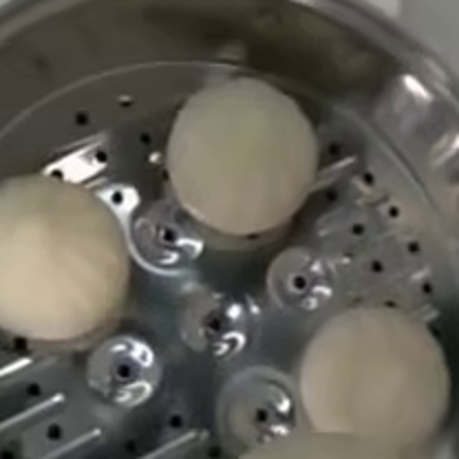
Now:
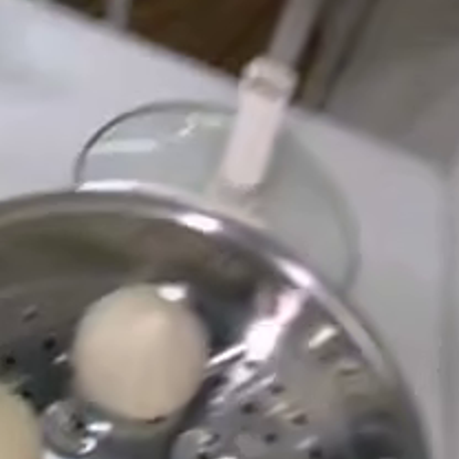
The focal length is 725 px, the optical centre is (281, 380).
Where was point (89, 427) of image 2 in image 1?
[178, 240]
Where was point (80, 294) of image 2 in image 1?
[183, 82]
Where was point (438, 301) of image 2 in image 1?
out of view
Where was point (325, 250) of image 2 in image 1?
out of view
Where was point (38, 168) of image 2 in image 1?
out of view
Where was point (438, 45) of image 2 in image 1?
out of view
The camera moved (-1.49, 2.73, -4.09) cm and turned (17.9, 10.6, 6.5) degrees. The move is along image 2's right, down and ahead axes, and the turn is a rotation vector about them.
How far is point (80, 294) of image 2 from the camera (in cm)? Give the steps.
Same point in image 1: (183, 82)
Lens distortion: small
With the camera's turn undone = (183, 82) rotated by (-17.9, -10.6, -6.5) degrees = (33, 336)
Shift in x = 33 - 80 = -47 px
Pixels from centre = 33 - 281 = -248 px
Depth = (focal length * move right - pixels from centre * move ahead) / shift = (725 * (-1.49) - (-248) * (-4.09)) / (-47) = (-1080.25 - 1014.32) / (-47) = -2094.57 / (-47) = 44.6 cm
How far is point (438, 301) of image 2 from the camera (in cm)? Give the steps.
Same point in image 1: out of view, so can't triangulate
Estimated depth ~ 75.4 cm
